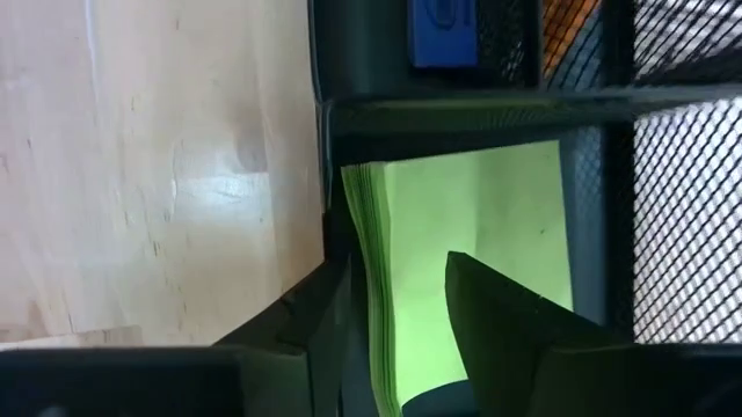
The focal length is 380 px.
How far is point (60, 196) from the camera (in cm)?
11.3
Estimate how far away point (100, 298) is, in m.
0.116
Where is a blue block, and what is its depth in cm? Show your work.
Pixel: (442, 17)
Edge pixels: (409, 34), (475, 32)
Span in pixels = √((475 - 409)² + (34 - 32)²) = 66 px
Actual span ≈ 2.0 cm
Distance = focal length × actual span / span in pixels = 380 × 2.0 / 66 = 11.5 cm
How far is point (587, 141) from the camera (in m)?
0.124
